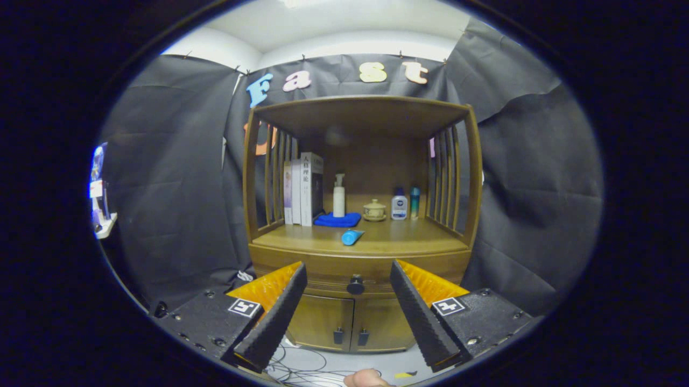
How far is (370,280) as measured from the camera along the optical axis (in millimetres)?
336

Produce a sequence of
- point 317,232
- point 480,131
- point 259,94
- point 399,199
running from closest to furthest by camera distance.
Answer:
1. point 317,232
2. point 399,199
3. point 480,131
4. point 259,94

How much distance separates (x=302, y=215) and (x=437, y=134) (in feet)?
1.867

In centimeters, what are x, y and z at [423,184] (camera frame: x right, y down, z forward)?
(29.6, -5.2, 65.1)

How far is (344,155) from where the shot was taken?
675 millimetres

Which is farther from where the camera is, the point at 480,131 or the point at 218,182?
the point at 218,182

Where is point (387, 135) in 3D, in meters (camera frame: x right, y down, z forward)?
(0.146, -0.267, 0.621)

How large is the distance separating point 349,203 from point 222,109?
127.5 centimetres

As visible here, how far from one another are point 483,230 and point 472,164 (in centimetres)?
70.6

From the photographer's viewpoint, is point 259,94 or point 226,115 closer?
point 226,115

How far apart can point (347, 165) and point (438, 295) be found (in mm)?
637

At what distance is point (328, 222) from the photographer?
1.838ft

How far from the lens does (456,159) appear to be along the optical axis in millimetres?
404

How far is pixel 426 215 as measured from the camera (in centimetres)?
64.9

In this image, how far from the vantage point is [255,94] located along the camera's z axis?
40.99 inches

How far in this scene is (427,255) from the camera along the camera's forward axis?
325 mm

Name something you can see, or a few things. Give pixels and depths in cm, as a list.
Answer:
- slim teal bottle [414, 202]: 64.7 cm
- small lidded ceramic cup [374, 210]: 61.0 cm
- folded blue cloth [340, 222]: 55.9 cm
- wooden cabinet [359, 252]: 35.1 cm
- white pump bottle [339, 195]: 64.7 cm

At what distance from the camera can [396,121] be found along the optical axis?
18.07 inches
